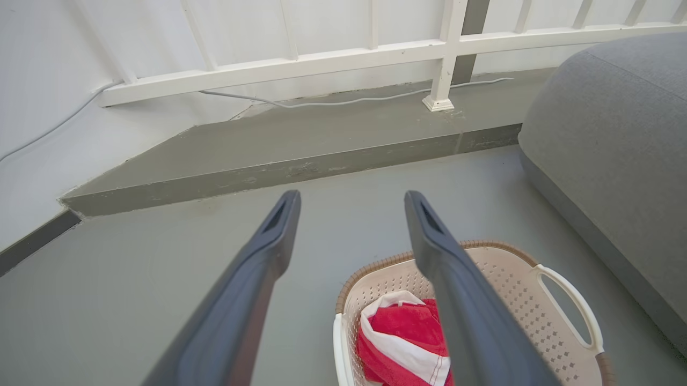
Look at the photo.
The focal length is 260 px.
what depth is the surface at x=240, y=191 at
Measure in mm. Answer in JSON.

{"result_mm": 680}

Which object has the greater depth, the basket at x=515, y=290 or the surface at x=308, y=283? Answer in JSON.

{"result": "surface at x=308, y=283"}

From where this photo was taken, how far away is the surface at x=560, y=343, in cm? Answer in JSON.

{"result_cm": 31.8}

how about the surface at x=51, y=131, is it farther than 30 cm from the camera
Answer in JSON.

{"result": true}

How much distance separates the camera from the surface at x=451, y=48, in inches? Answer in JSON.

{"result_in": 26.1}

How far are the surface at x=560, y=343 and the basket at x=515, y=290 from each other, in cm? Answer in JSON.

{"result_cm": 8.1}

